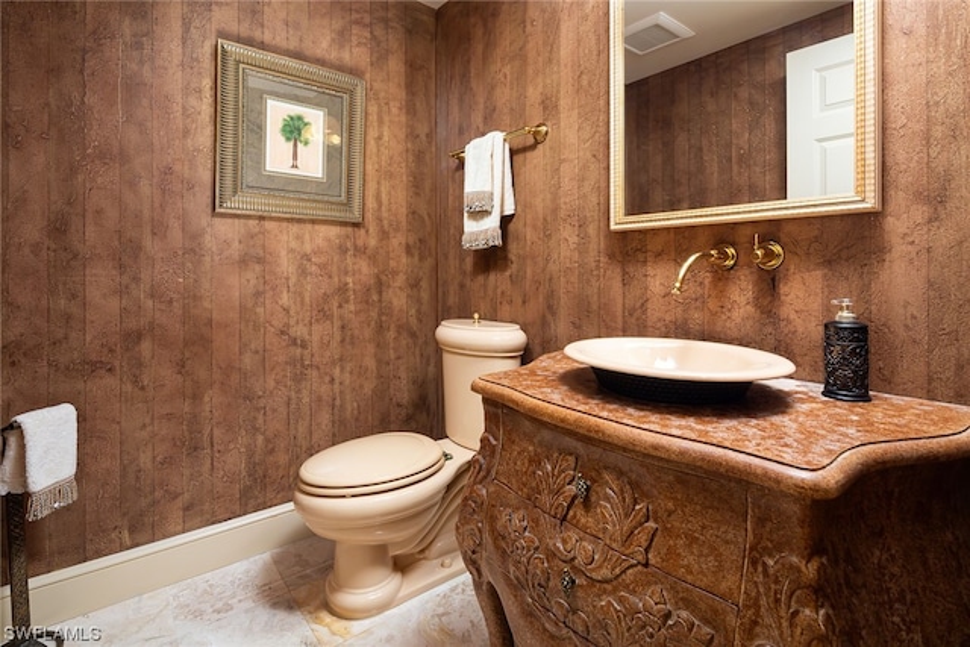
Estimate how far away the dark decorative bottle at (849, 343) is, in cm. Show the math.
Edge pixels: (846, 298), (846, 401)
Actual span ≈ 20.0 cm
Apparent span = 401 - 298 = 103 px
Focal length ≈ 460 px
Depth = focal length * actual span / apparent span = 460 * 20.0 / 103 = 89.3 cm
